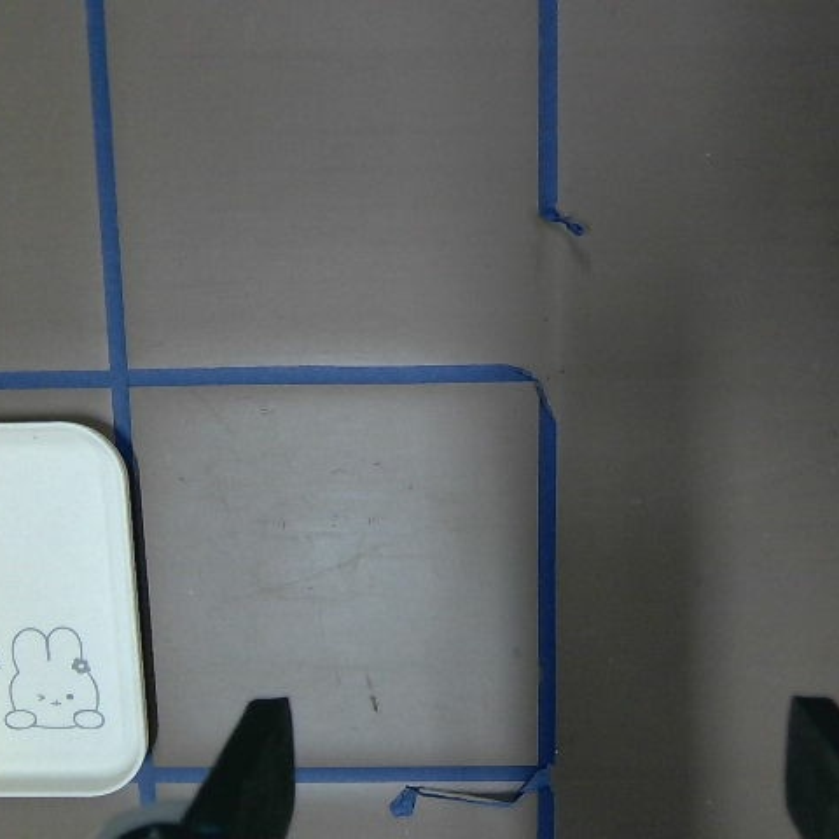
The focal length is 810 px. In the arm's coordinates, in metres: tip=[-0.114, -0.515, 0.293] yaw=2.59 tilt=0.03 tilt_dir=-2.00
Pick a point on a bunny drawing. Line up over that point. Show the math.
Bunny drawing: pixel (55, 694)
Where the gripper would land: (513, 479)
Offset right in the picture ≈ -0.272 m
Offset up in the picture ≈ -0.125 m
Picture right, in the arm's axes = (cos(yaw), sin(yaw)) = (cos(2.59), sin(2.59)) = (-0.852, 0.524)
Picture up, in the arm's axes = (-sin(yaw), cos(yaw)) = (-0.524, -0.852)
Move = offset right × picture right + offset up × picture up = -0.272 × (-0.852, 0.524) + (-0.125) × (-0.524, -0.852) = (0.297, -0.036) m
Target = tip + move = (-0.114, -0.515) + (0.297, -0.036) = (0.183, -0.551) m
Distance to move = √(0.297² + (-0.036)²) = 0.299 m
Already lined up (within 0.02 m)? 0.299 ≥ 0.02, so no
